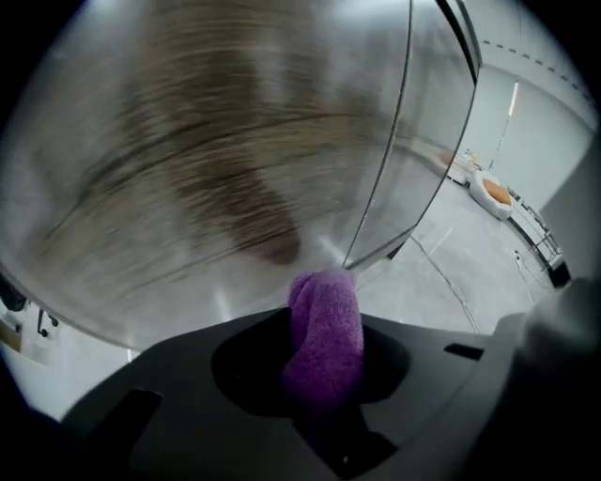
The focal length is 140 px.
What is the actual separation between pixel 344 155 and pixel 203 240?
0.113 m

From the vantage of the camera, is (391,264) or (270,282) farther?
(391,264)

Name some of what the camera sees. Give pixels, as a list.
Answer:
- purple cloth [324,333]

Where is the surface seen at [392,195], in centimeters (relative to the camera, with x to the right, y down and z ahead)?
(12.3, -6.3, 17.7)

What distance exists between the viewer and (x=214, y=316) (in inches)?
5.53

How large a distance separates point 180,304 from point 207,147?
13.4 centimetres

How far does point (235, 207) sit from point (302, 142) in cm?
5.5

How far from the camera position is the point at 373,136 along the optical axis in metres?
0.094

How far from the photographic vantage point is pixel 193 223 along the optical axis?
0.069 meters

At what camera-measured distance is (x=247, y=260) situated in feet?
0.371

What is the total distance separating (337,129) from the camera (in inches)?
3.00

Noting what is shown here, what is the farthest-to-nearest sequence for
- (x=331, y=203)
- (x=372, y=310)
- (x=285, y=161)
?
(x=372, y=310) → (x=331, y=203) → (x=285, y=161)

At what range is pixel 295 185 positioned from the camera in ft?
0.297

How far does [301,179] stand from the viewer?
9.0 centimetres

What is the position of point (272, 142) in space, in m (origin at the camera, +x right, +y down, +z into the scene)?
(-0.016, -0.051, 0.065)

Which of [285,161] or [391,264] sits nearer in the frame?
[285,161]

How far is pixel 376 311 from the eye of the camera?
432mm

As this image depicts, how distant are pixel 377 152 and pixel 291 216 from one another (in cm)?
9.7
